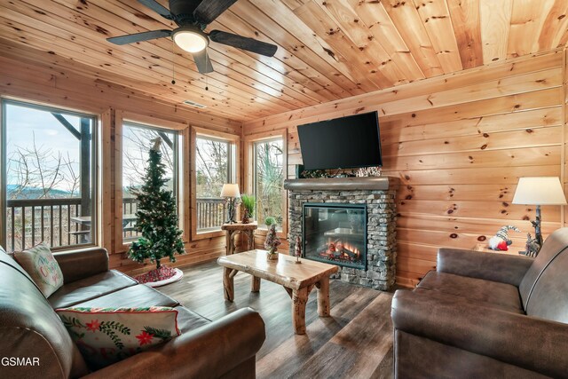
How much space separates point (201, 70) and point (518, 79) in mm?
3193

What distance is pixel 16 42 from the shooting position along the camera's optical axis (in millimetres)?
2688

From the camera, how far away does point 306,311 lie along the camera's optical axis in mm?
2766

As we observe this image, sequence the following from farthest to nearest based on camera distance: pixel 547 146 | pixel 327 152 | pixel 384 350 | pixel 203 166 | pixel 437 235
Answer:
pixel 203 166 > pixel 327 152 > pixel 437 235 > pixel 547 146 > pixel 384 350

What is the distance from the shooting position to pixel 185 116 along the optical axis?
14.7ft

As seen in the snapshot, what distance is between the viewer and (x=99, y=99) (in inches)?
138

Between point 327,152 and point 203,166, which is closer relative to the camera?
point 327,152

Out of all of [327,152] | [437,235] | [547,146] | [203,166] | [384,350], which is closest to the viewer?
[384,350]

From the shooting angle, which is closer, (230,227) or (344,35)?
(344,35)

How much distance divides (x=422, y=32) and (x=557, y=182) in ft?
5.49

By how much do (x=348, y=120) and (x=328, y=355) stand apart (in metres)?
2.74

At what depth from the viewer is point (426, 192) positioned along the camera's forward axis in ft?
10.9

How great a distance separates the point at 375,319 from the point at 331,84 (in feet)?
9.11

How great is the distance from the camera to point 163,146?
436cm

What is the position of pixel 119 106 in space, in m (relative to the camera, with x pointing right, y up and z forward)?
(-2.25, 1.14, 3.68)

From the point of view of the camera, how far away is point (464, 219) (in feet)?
10.1

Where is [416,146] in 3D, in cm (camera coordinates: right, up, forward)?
(167, 54, 339)

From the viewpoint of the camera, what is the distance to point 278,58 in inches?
110

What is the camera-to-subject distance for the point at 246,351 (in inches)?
44.9

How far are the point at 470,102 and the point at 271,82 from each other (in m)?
2.35

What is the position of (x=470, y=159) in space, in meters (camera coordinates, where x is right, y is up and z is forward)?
(2.11, 0.34, 3.04)

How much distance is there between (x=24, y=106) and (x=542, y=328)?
472cm

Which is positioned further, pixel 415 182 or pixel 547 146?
pixel 415 182
